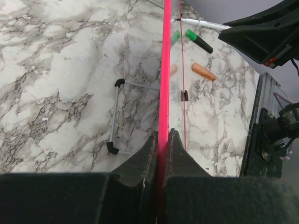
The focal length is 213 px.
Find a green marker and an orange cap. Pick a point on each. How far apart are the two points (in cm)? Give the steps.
Green marker: at (198, 40), depth ≈ 66.2 cm
Orange cap: at (204, 71), depth ≈ 60.3 cm
Offset across the image ≈ 10.6 cm
Depth offset = 66.2 − 60.3 = 5.9 cm
Distance = √(offset across the image² + depth offset²) = √(10.6² + 5.9²) = 12.1 cm
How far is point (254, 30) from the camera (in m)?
0.297
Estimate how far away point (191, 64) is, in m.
0.607
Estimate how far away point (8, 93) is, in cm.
31.1
